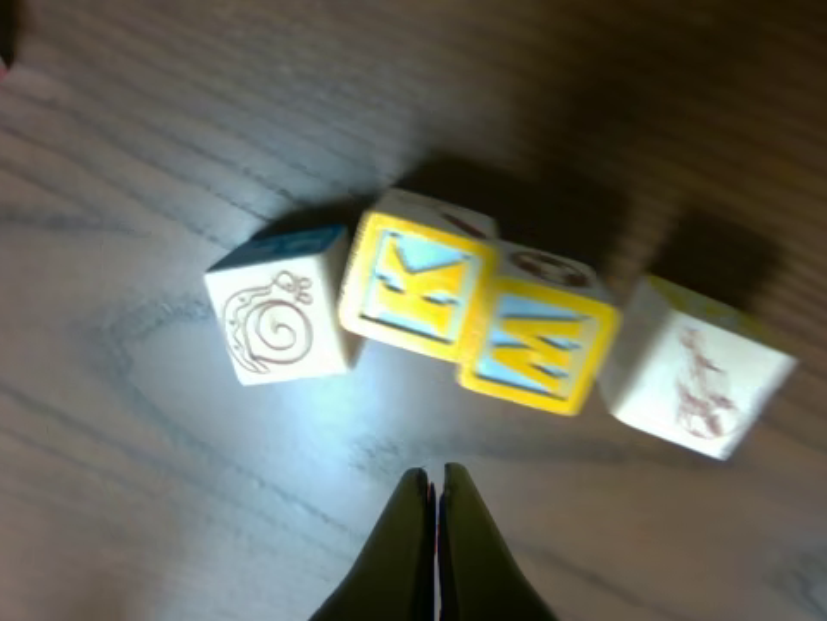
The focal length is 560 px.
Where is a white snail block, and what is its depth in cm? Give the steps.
Position in the image: (271, 283)
Edge pixels: (217, 316), (335, 299)
Size in pixels = sqrt((335 - 217)^2 + (316 - 299)^2) = 119 px
True size: about 3.0 cm
Depth = focal length * true size / size in pixels = 560 * 3.0 / 119 = 14.1 cm
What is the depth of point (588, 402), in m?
0.17
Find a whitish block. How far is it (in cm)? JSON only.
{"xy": [696, 368], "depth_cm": 12.9}
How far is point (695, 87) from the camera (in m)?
0.13
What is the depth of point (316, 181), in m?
0.15
